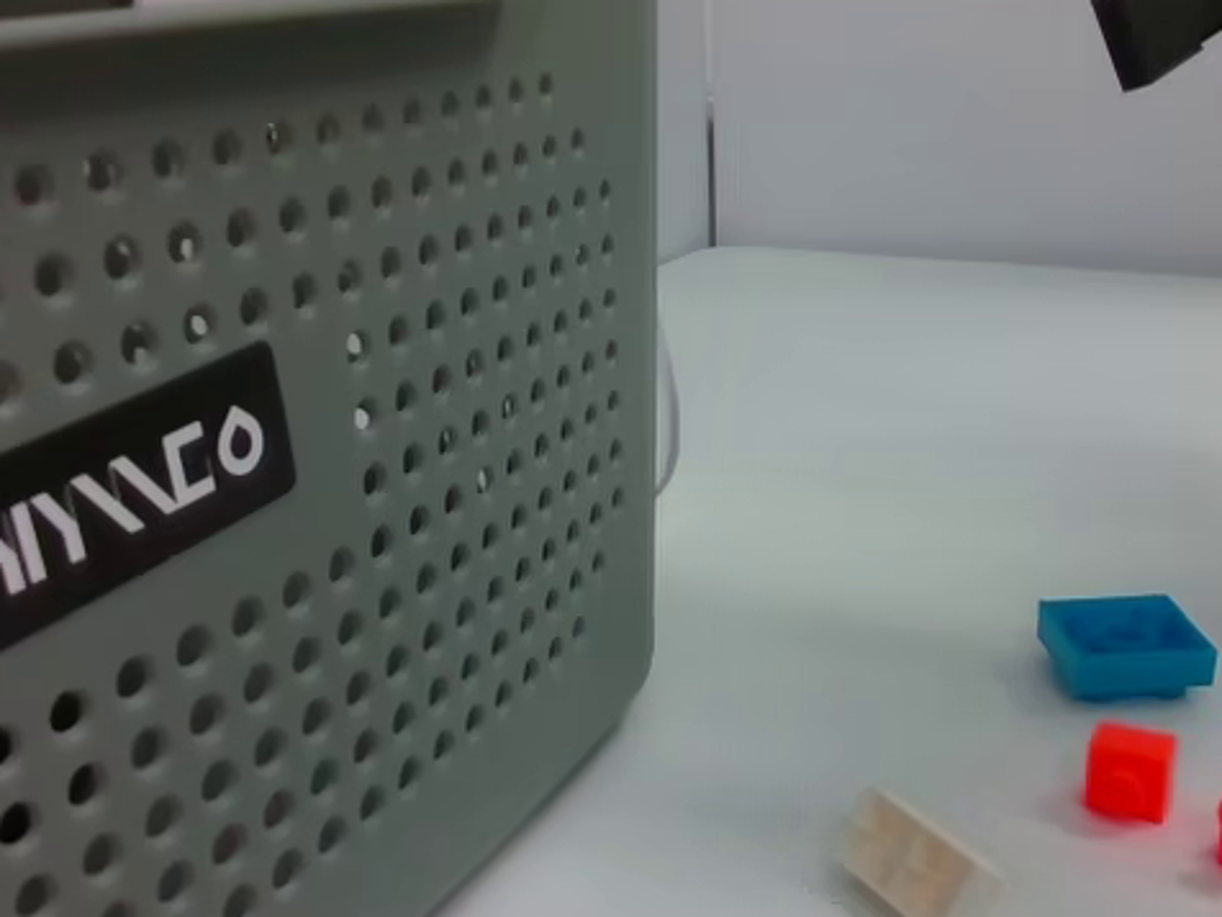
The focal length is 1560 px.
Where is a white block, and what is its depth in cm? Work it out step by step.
Pixel: (904, 859)
Edge pixels: (890, 905), (943, 832)
Apparent size = sqrt((943 - 890)^2 + (905 - 832)^2) = 90 px
Actual size ≈ 1.6 cm
Depth = focal length * actual size / apparent size = 1560 * 1.6 / 90 = 27.7 cm
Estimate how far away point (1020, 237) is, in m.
0.810
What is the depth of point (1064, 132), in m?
0.782
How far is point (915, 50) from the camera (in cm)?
79.8
